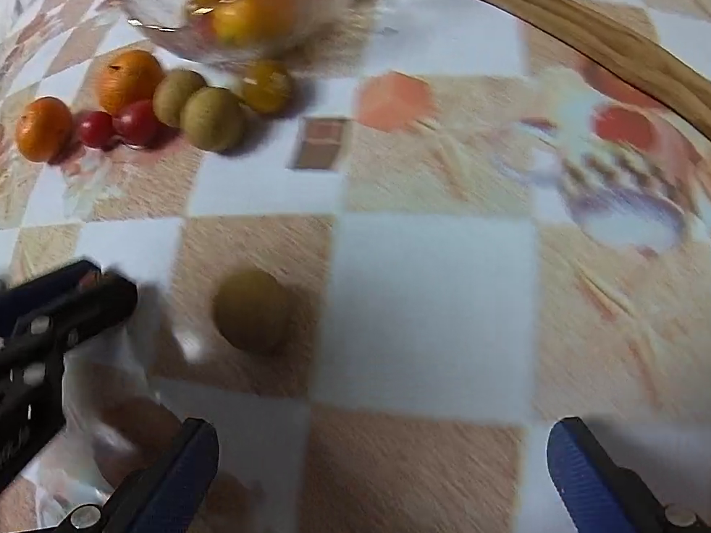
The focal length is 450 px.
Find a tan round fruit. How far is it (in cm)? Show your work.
Position in the image: (253, 306)
Edge pixels: (239, 348), (264, 271)
Size in pixels = sqrt((264 - 239)**2 + (348 - 271)**2) = 81 px
Physical size ~ 2.5 cm
Distance = focal length * physical size / size in pixels = 450 * 2.5 / 81 = 13.9 cm
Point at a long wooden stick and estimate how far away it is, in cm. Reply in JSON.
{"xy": [591, 32], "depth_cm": 14.2}
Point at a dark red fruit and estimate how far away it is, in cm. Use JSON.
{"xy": [136, 124], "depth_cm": 16.5}
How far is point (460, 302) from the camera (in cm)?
13.4
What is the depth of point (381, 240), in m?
0.14
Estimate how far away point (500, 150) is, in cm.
14.5
